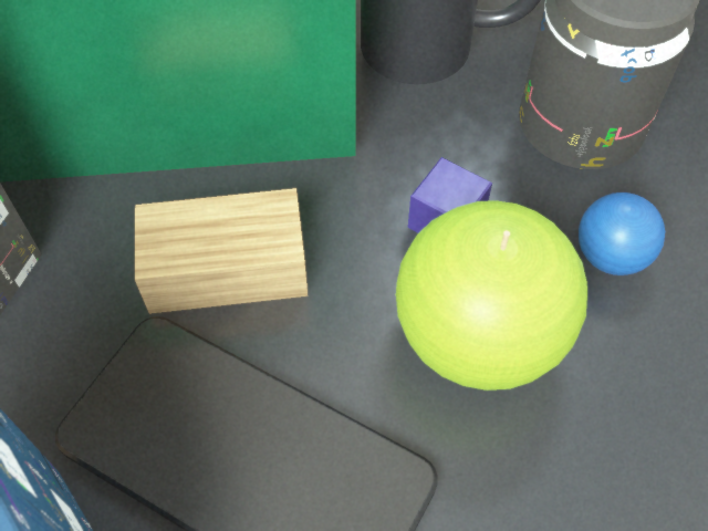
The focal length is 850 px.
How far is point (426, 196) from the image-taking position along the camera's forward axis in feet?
1.348

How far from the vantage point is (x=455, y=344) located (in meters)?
0.341

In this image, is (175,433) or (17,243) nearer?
(175,433)

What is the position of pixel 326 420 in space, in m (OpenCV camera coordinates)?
(-0.012, 0.068, 0.373)

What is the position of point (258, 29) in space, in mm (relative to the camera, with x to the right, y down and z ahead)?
(-43, -105, 379)

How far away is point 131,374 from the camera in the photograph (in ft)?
1.262

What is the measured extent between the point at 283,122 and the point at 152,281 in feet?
0.354

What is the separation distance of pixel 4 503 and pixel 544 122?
1.063 ft

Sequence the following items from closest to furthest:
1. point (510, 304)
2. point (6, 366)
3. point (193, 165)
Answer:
point (510, 304) < point (6, 366) < point (193, 165)

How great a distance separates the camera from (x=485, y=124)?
18.62 inches

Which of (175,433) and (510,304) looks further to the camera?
(175,433)

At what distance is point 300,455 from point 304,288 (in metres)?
0.083

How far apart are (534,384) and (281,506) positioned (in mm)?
127

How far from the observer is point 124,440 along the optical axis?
36.8cm

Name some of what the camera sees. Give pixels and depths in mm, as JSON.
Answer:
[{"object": "block", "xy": [219, 251], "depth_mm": 391}, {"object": "ball", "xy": [621, 233], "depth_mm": 391}, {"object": "phone", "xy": [236, 444], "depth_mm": 367}]

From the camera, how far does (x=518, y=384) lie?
0.357 metres

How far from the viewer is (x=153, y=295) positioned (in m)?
0.397

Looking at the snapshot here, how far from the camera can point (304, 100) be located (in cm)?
42.0
